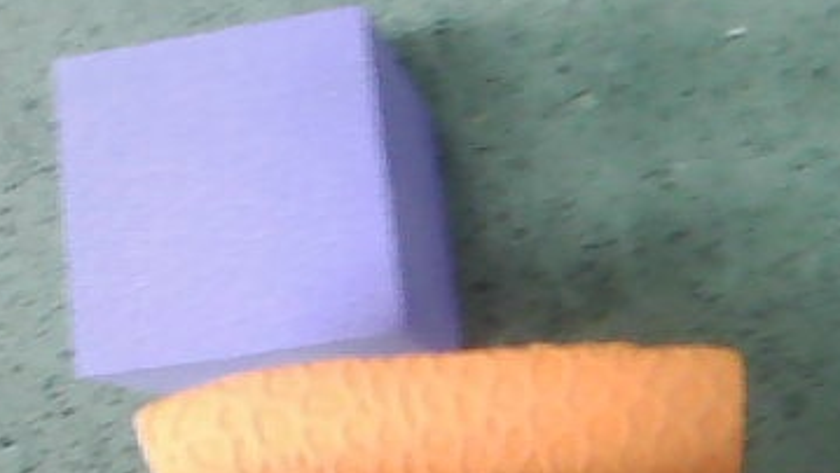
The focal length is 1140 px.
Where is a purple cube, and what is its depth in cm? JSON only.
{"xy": [253, 204], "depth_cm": 20.2}
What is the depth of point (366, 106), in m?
0.20
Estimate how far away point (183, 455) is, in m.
0.10
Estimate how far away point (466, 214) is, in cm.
25.5
